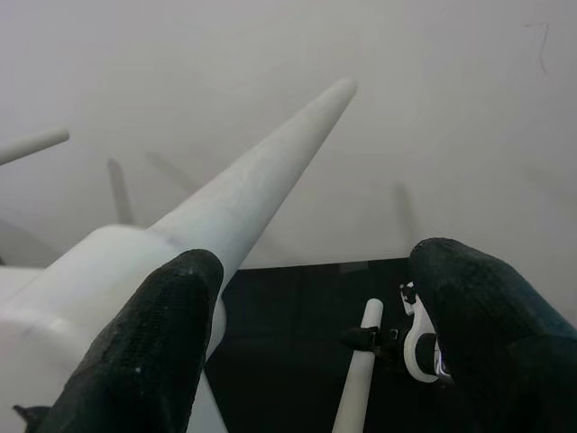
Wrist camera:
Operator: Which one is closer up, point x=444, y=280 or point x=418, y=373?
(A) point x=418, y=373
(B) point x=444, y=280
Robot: B
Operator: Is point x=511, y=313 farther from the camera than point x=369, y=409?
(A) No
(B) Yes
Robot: A
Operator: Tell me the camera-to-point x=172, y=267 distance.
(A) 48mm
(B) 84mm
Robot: B
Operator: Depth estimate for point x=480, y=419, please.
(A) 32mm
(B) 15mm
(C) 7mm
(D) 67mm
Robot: D
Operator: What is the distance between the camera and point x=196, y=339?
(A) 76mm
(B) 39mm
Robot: A
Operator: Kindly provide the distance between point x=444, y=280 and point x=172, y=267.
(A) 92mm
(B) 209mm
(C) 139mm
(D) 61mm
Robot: D
